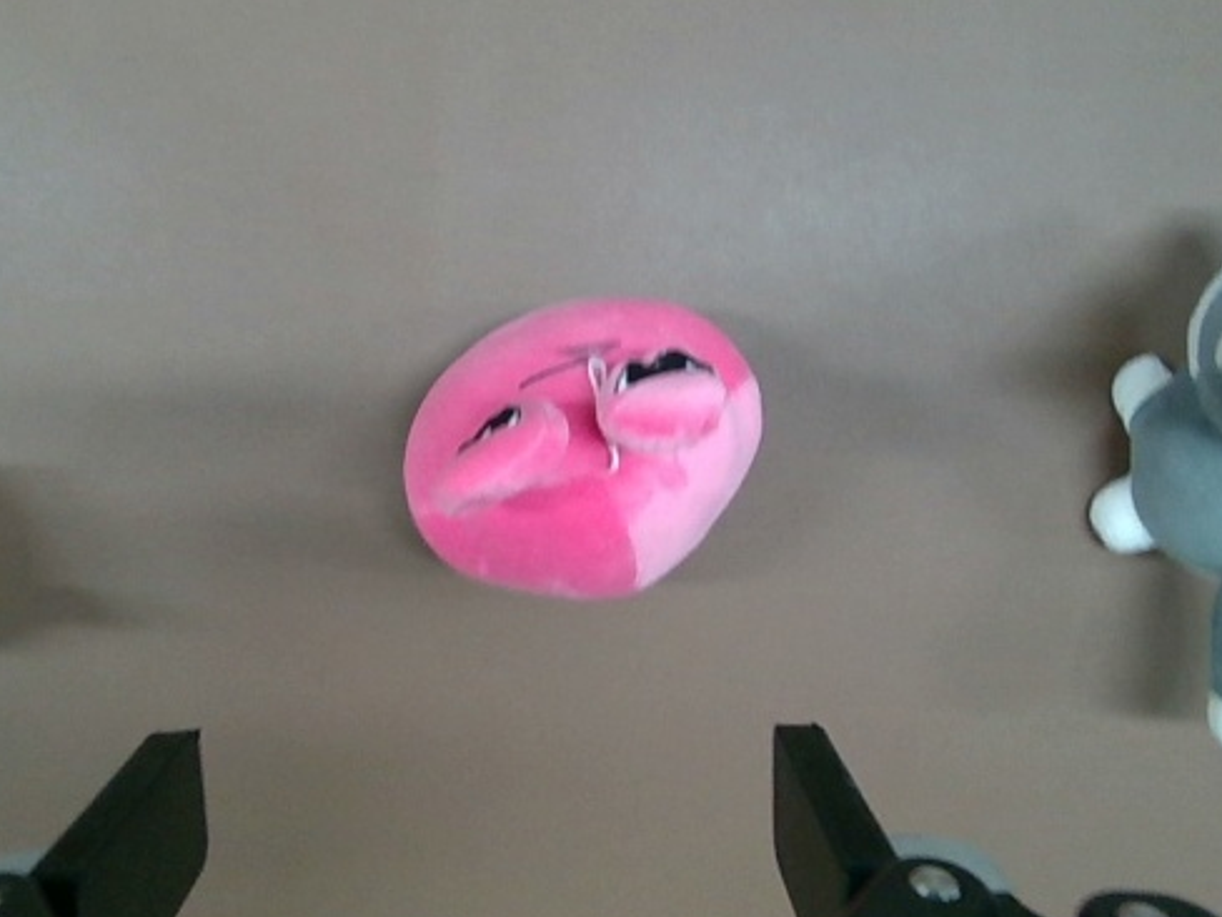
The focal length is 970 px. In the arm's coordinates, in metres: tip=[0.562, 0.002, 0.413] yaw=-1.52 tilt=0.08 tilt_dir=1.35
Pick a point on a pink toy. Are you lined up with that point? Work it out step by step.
Pink toy: pixel (579, 452)
Spot straight below the gripper: (573, 473)
Error right in the picture ≈ 0.004 m
Error up in the picture ≈ 0.010 m
Picture right, in the arm's axes = (cos(yaw), sin(yaw)) = (cos(-1.52), sin(-1.52)) = (0.051, -0.999)
Picture up, in the arm's axes = (-sin(yaw), cos(yaw)) = (0.999, 0.051)
Move = error right × picture right + error up × picture up = 0.004 × (0.051, -0.999) + 0.010 × (0.999, 0.051) = (0.010, -0.003) m
Target = tip + move = (0.562, 0.002) + (0.010, -0.003) = (0.572, -0.001) m
Distance to move = √(0.010² + (-0.003)²) = 0.010 m
Lined up (within 0.02 m)? 0.010 < 0.02, so yes
